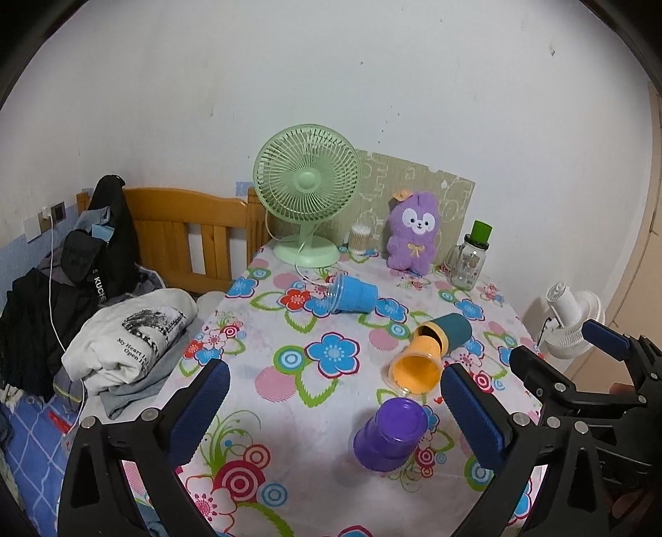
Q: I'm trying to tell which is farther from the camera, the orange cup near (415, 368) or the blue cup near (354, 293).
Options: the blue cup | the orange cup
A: the blue cup
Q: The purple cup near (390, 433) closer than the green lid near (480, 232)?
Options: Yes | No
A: Yes
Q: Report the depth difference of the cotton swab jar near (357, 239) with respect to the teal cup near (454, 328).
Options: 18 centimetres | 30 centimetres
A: 30 centimetres
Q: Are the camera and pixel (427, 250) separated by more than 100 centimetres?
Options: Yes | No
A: No
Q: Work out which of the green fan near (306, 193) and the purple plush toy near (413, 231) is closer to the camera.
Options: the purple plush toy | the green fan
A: the green fan
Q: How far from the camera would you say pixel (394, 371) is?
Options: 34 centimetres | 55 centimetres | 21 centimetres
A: 34 centimetres
